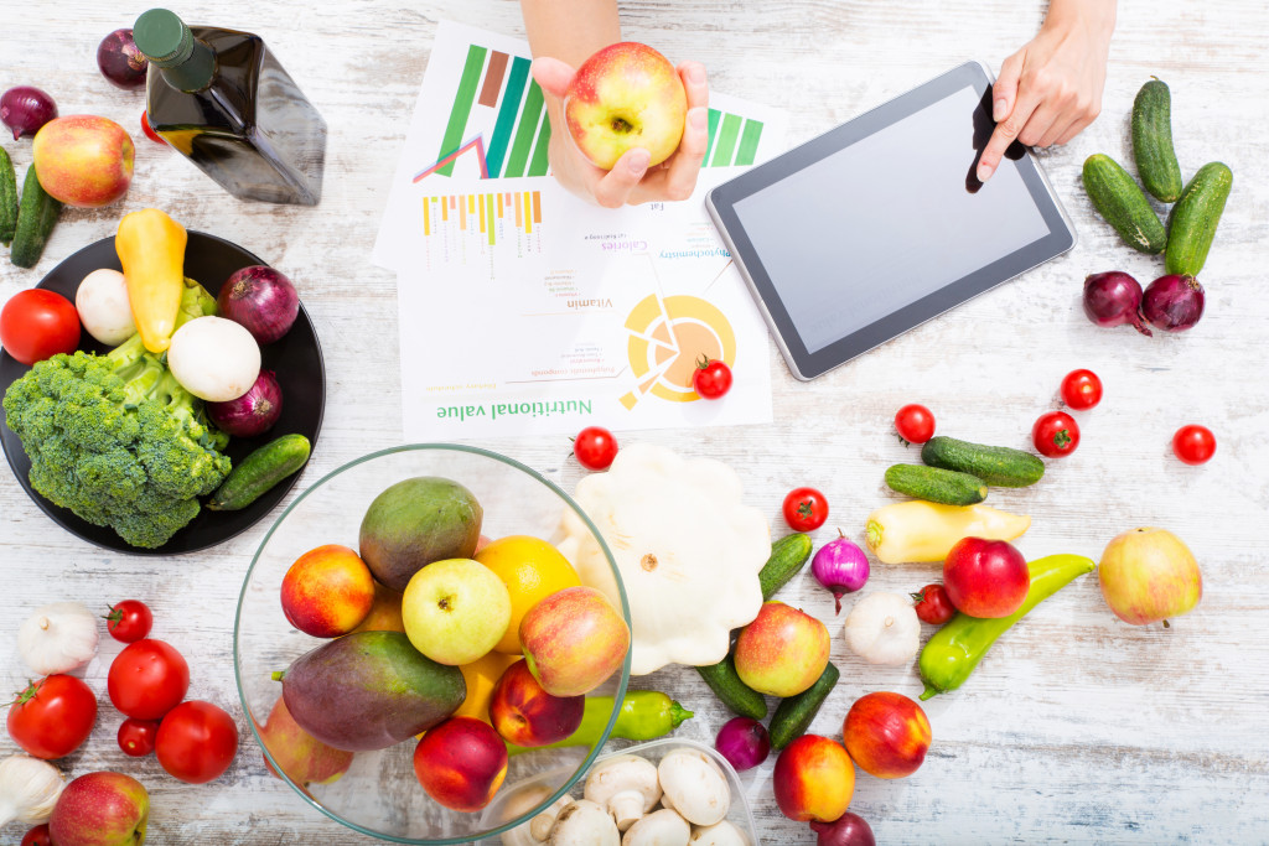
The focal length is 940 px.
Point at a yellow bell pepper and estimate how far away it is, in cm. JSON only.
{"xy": [936, 529], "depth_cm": 75.4}
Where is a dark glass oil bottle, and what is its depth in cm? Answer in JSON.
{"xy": [232, 110], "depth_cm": 66.8}
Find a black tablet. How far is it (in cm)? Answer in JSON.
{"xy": [886, 222], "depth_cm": 77.4}
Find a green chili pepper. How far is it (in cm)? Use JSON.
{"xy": [628, 720], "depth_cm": 72.5}
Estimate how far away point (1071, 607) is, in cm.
77.6
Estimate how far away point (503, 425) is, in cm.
76.9
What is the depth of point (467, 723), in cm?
57.2
